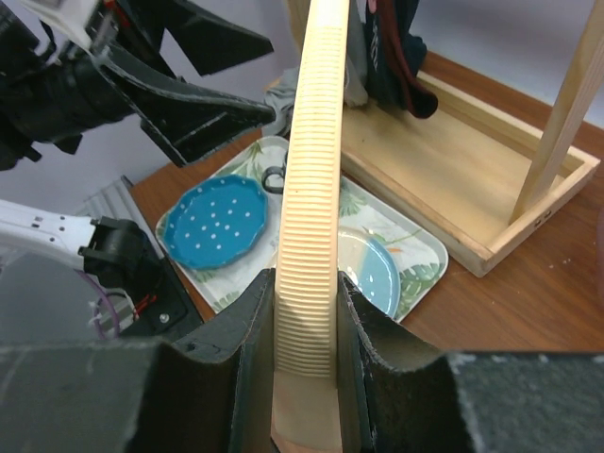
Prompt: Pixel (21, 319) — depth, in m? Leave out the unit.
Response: 0.650

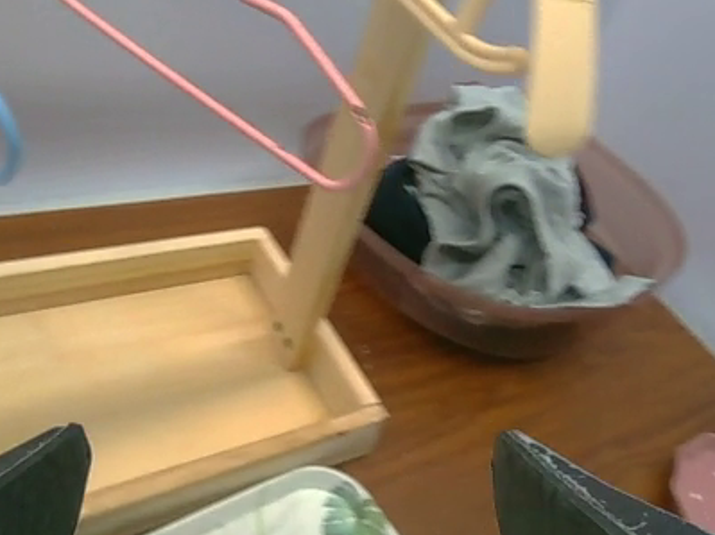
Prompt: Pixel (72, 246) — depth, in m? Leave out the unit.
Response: 0.658

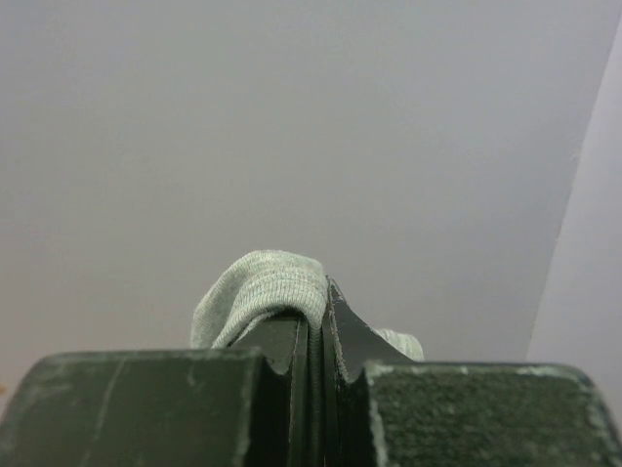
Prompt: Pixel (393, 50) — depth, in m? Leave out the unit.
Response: 0.396

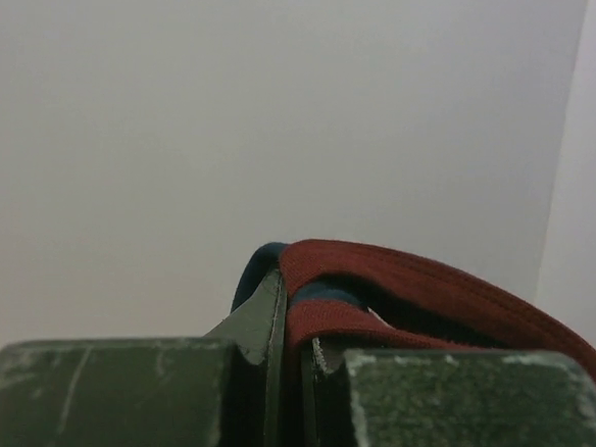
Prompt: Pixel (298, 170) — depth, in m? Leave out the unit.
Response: 0.399

